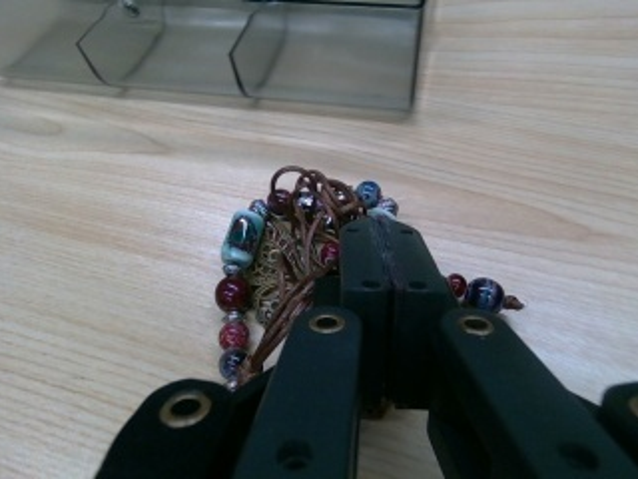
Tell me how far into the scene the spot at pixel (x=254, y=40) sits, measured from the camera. Around 19.3 cm.
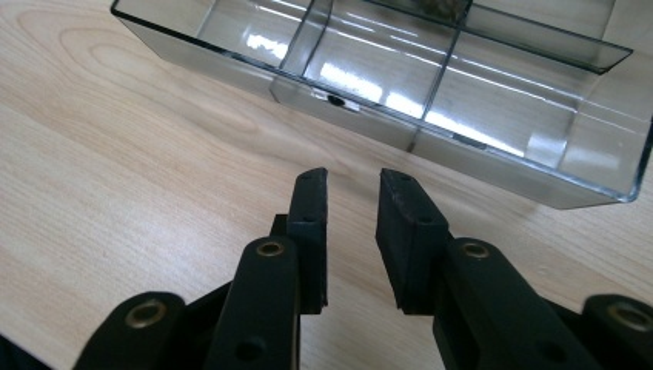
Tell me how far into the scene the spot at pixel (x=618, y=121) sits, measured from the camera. Around 14.0 cm.
